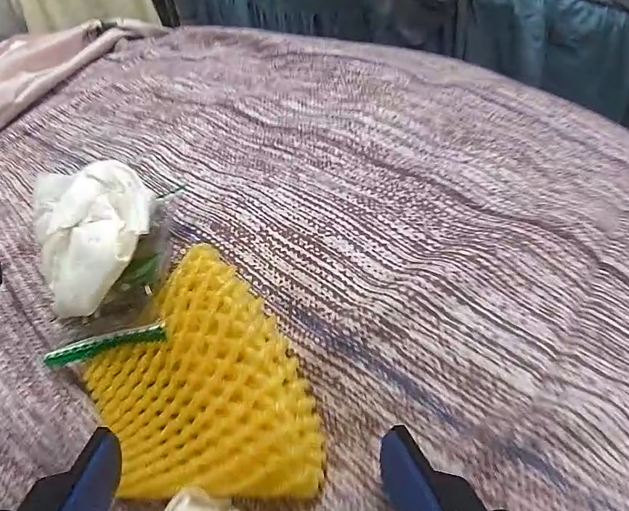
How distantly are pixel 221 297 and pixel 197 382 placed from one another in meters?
0.030

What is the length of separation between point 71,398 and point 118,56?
485 mm

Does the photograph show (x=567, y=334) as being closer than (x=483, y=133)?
Yes

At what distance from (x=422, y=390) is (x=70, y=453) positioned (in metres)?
0.145

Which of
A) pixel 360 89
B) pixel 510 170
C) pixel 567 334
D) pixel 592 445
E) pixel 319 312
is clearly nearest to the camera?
pixel 592 445

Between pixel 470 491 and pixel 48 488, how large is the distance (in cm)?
9.2

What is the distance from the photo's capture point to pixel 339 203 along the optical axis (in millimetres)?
193

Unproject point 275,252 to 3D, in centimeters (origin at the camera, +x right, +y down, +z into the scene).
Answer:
(-1.6, -0.1, 18.2)

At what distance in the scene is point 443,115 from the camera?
0.738 feet

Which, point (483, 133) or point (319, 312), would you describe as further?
point (483, 133)

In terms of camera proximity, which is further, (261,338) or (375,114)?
(375,114)

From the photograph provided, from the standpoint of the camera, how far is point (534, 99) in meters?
0.232

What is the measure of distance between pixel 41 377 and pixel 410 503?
165 mm

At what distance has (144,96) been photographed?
12.86 inches

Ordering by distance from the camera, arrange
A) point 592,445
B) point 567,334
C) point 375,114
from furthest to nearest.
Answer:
point 375,114, point 567,334, point 592,445

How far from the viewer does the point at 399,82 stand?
25.4 centimetres

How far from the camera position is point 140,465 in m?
0.143

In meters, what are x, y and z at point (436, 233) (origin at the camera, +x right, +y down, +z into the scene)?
(0.048, -0.010, 0.172)

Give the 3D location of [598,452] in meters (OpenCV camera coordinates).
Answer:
(0.087, 0.053, 0.104)

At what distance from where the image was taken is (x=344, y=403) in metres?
0.145

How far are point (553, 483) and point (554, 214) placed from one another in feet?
0.350

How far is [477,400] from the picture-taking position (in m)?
0.127

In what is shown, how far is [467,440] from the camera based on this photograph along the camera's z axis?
121 millimetres
